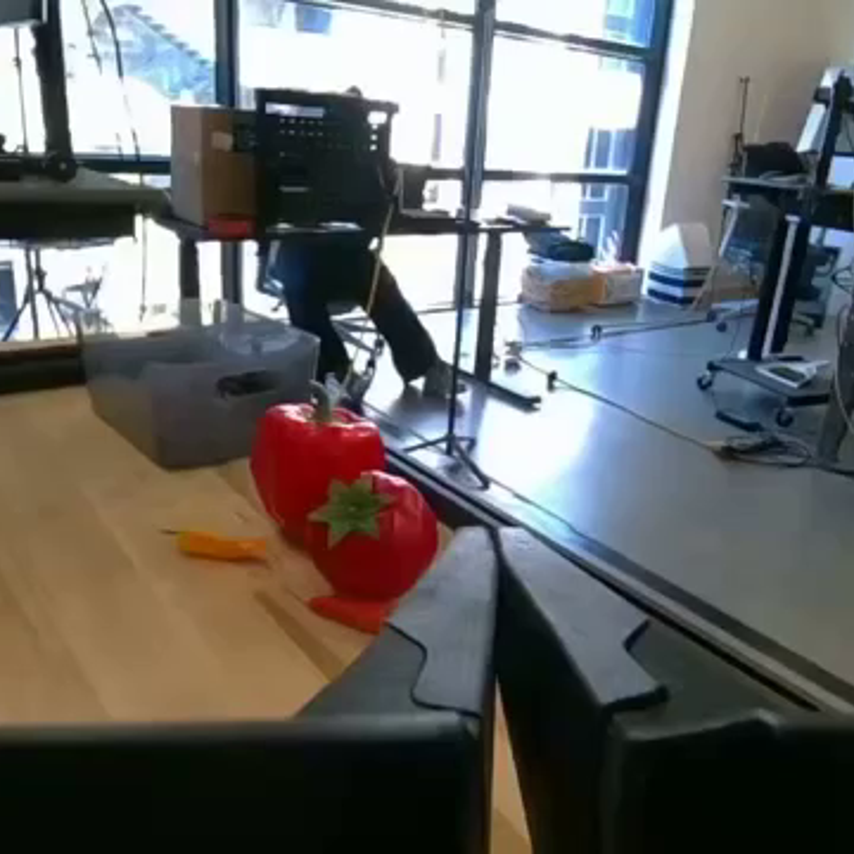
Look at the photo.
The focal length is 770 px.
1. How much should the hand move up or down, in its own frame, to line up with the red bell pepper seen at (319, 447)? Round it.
Go 11 centimeters down.
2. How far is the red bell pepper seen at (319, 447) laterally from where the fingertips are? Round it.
8 centimeters to the left.
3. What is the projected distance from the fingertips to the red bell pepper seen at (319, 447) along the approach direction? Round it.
The red bell pepper seen at (319, 447): 32 centimeters.
